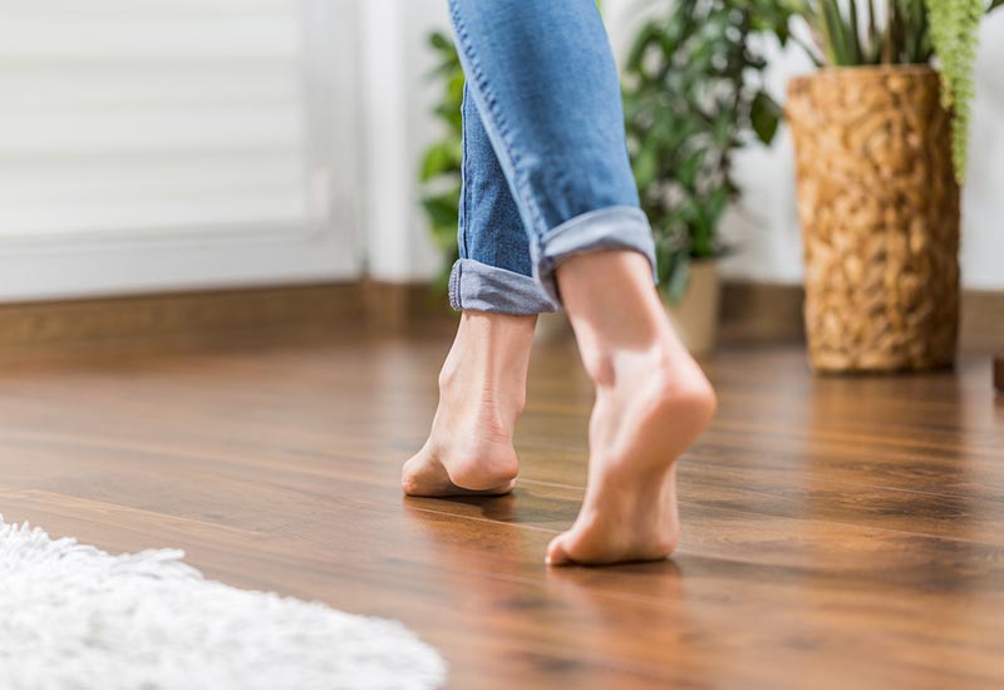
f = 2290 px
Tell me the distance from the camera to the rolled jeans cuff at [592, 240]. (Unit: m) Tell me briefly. Around 1.86m.
